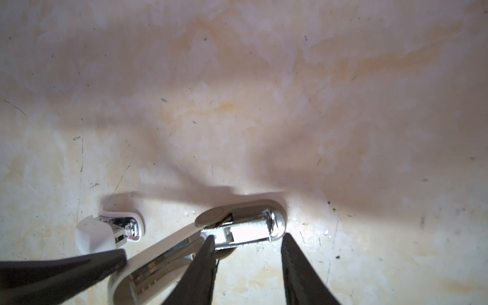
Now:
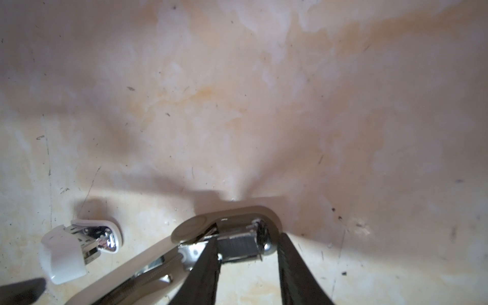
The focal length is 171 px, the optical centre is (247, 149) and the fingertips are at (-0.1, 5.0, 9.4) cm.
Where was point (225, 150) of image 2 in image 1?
[241, 152]
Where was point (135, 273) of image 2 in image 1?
[166, 251]
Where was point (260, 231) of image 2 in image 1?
[269, 219]
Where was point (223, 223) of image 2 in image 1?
[237, 213]
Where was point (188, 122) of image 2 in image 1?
[211, 129]
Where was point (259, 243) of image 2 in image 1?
[269, 228]
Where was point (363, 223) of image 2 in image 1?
[353, 214]
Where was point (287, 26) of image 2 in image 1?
[294, 58]
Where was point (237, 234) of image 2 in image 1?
[250, 221]
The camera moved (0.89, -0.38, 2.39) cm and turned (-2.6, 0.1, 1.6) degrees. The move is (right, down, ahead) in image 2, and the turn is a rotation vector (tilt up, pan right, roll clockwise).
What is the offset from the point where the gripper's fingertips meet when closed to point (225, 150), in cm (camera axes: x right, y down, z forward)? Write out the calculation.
In image 1: (241, 152)
Lens distortion: small
Corrected for the turn = (241, 152) rotated by (2.6, -0.1, -1.6) degrees = (241, 144)
Disparity in x = 241 - 225 = 16 px
Pixels from centre = 241 - 247 = -6 px
Depth = (focal length * move right - pixels from centre * move ahead) / disparity = (171 * 0.89 - (-6) * 2.39) / 16 = (152.19 - (-14.34)) / 16 = 166.53 / 16 = 10.4 cm
Right of the camera = (x - centre x) * depth / focal length = (225 - 247) * 10.4 / 171 = -1.3 cm
Down from the camera = (y - centre y) * depth / focal length = (150 - 149) * 10.4 / 171 = 0.1 cm
Offset = (right, down, depth) - fingertips = (-1.3, 0.1, 10.4) - (-0.1, 5.0, 9.4) = (-1.2, -4.9, 1.0) cm
Between the fingers? no
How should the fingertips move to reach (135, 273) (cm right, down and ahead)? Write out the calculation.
In image 1: (166, 251)
Lens distortion: small
Corrected for the turn = (166, 251) rotated by (2.6, -0.1, -1.6) degrees = (170, 243)
Disparity in x = 170 - 135 = 35 px
Pixels from centre = 170 - 247 = -77 px
Depth = (focal length * move right - pixels from centre * move ahead) / disparity = (171 * 0.89 - (-77) * 2.39) / 35 = (152.19 - (-184.03)) / 35 = 336.22 / 35 = 9.6 cm
Right of the camera ~ -6.3 cm
Down from the camera ~ 6.6 cm
Offset = (right, down, depth) - fingertips = (-6.3, 6.6, 9.6) - (-0.1, 5.0, 9.4) = (-6.2, 1.6, 0.2) cm
Between the fingers? no
